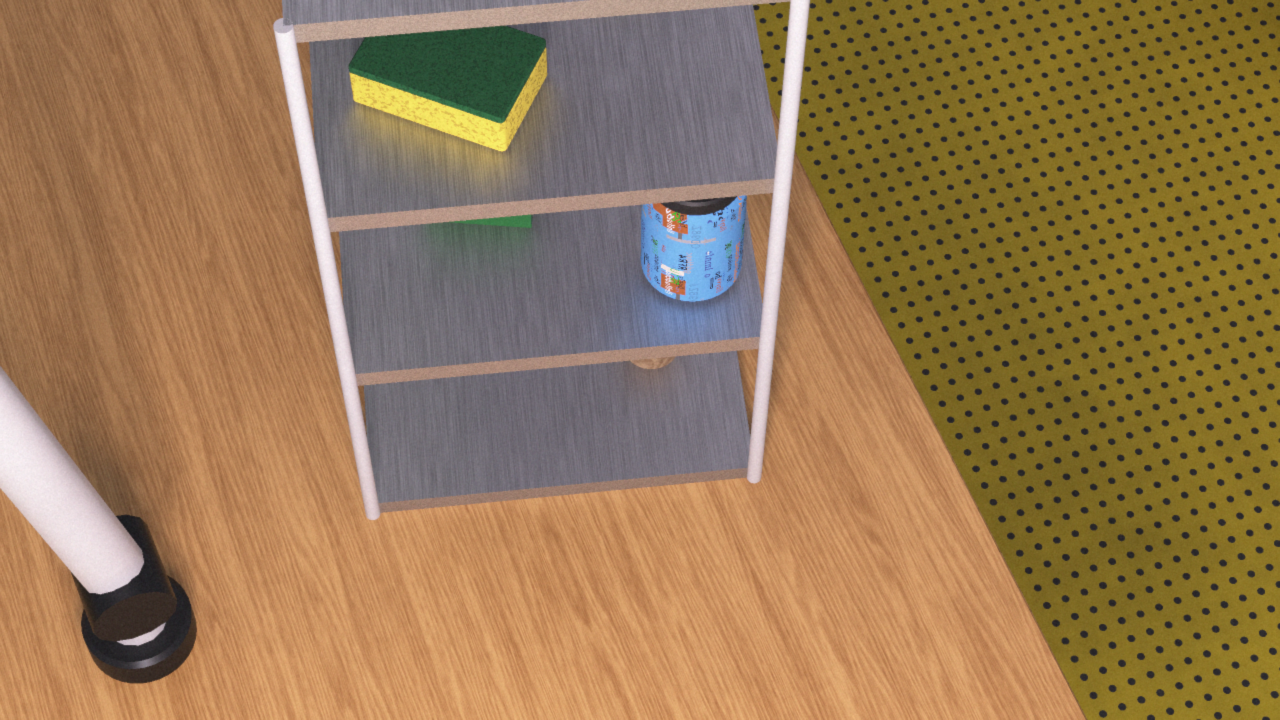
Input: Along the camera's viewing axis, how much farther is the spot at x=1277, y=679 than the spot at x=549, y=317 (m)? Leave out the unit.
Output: 0.9
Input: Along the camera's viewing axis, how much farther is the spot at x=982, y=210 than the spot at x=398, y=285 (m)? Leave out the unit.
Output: 1.2
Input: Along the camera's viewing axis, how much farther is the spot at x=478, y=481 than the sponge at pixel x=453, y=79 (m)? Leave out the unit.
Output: 0.3
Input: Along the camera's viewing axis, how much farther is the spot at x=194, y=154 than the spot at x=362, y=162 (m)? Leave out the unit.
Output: 0.5
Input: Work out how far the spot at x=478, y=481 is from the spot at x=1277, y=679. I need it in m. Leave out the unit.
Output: 1.1
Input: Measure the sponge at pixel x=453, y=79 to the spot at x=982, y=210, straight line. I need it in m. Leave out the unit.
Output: 1.5
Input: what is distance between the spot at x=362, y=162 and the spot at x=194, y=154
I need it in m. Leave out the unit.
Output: 0.6
